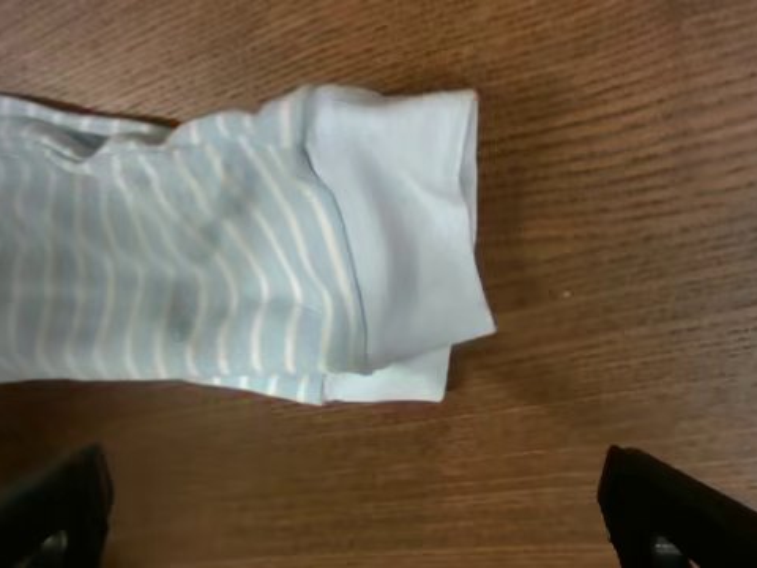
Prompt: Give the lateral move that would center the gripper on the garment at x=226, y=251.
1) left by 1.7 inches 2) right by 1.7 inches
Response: 1) left by 1.7 inches

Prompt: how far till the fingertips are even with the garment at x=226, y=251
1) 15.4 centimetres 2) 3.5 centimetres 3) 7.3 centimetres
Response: 3) 7.3 centimetres

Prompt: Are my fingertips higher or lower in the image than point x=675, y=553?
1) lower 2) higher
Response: 2) higher

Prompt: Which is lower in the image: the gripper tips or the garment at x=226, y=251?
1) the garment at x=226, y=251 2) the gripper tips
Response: 2) the gripper tips

